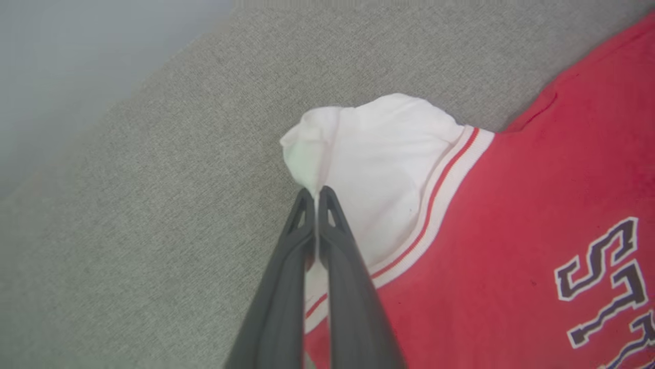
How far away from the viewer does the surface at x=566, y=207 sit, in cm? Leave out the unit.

16.2

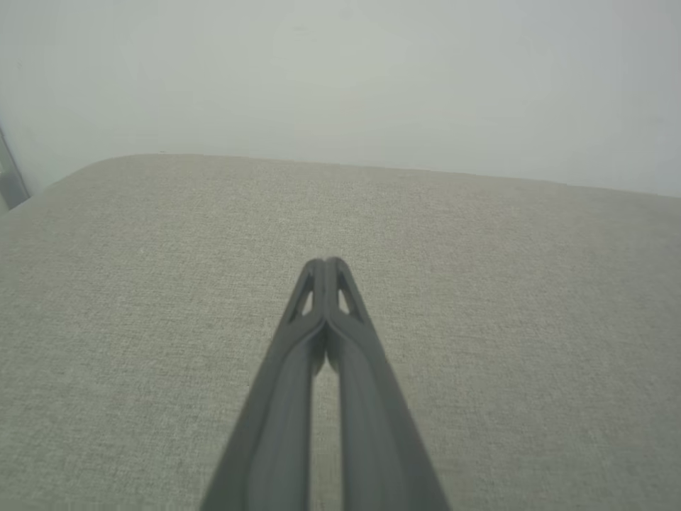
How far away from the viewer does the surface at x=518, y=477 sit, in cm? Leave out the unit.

18.0

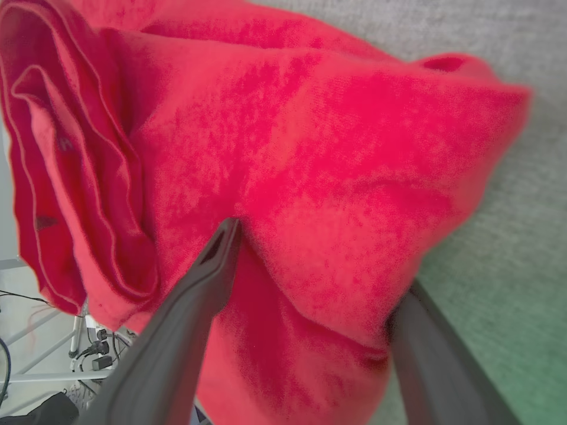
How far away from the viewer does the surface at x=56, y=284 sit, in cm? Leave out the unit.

12.6

